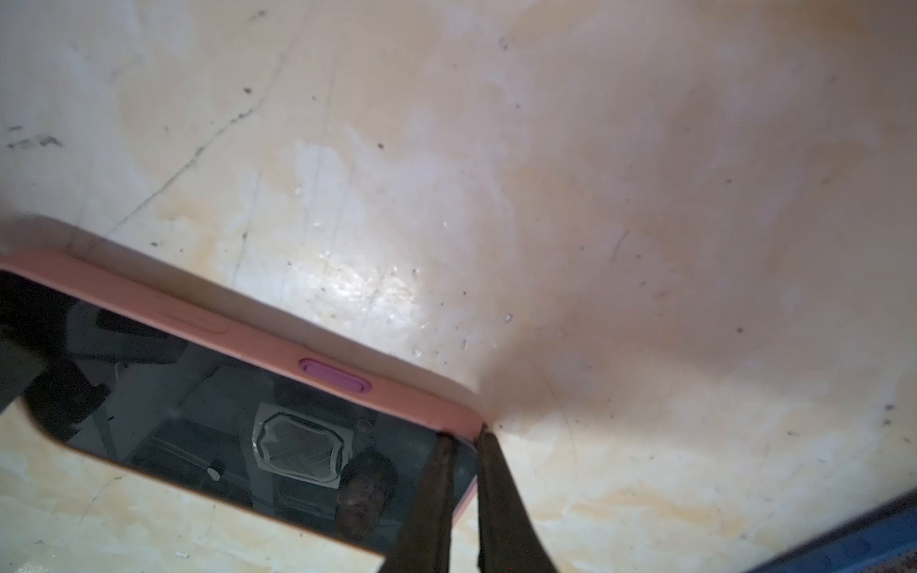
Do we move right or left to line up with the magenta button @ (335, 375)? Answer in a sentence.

In the photo, the magenta button @ (335, 375) is found to the left of the gripper.

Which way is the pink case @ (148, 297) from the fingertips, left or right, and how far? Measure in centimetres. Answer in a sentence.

The arm's lateral step to align the jaws with the pink case @ (148, 297) is 8.6 centimetres to the left.

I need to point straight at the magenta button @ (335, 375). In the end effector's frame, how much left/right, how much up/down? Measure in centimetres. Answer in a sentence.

It's 3.6 centimetres to the left and 2.3 centimetres up in the gripper's frame.

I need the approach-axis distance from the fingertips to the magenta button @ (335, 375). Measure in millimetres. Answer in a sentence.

For the fingertips to be even with the magenta button @ (335, 375), the arm must advance 10 millimetres.

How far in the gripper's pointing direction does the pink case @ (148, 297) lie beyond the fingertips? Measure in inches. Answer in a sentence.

Depth-wise, along the approach, the pink case @ (148, 297) lies in front of the fingers by 0.7 inches.

